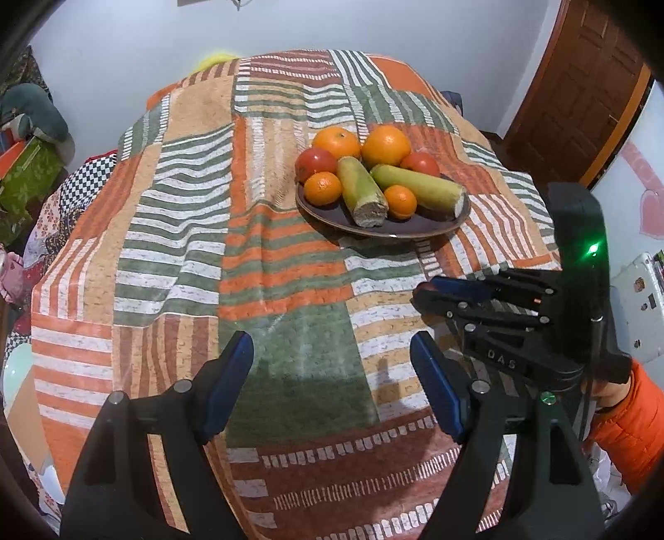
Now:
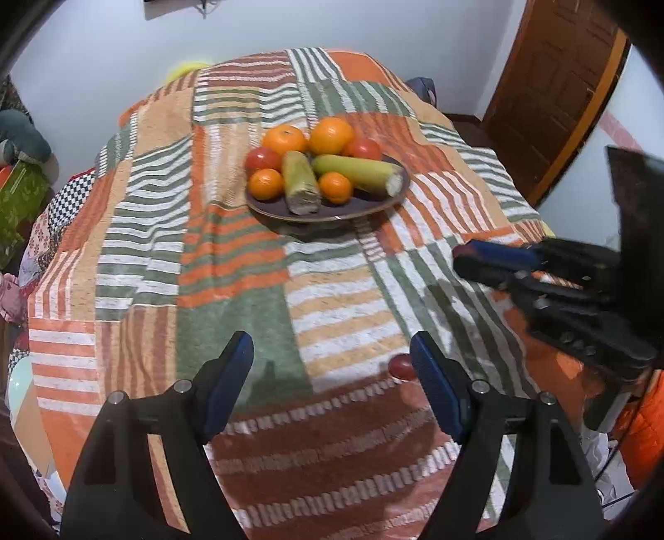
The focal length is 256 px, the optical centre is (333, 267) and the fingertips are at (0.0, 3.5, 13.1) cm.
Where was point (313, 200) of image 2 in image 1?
[381, 213]
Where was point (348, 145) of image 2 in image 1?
[407, 157]
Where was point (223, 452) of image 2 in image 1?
[278, 485]
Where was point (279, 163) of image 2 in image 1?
[335, 168]
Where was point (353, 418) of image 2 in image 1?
[419, 445]
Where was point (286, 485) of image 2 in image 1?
[344, 515]
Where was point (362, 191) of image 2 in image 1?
[424, 208]
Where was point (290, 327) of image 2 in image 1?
[355, 351]
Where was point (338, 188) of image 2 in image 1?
[406, 203]
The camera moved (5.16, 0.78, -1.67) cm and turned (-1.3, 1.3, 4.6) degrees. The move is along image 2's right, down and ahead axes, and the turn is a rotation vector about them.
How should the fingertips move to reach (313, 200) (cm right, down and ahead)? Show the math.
Match in image 1: (381, 213)
Lens distortion: small
With the camera's turn undone = (381, 213) rotated by (1.3, -1.3, -4.6) degrees = (371, 204)
Parallax in x = 371 - 313 = 58 px
Pixels from centre = 371 - 333 = 38 px
Depth = (focal length * move right - pixels from centre * move ahead) / parallax = (256 * 5.16 - 38 * (-1.67)) / 58 = (1320.96 - (-63.46)) / 58 = 1384.42 / 58 = 23.9 cm
Right of the camera ≈ -1.8 cm
Down from the camera ≈ -6.4 cm
Offset = (right, down, depth) - fingertips = (-1.8, -6.4, 23.9) - (0.0, 3.5, 13.1) = (-1.8, -9.9, 10.8) cm
Between the fingers? no
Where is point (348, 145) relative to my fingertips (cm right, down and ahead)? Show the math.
Match in image 1: (407, 157)
Lens distortion: too large to triangulate
Estimated depth ≈ 28.6 cm
Right of the camera ≈ 1.9 cm
Down from the camera ≈ -14.9 cm
Offset = (right, down, depth) - fingertips = (1.9, -14.9, 28.6) - (0.0, 3.5, 13.1) = (1.9, -18.4, 15.5) cm
Between the fingers? no
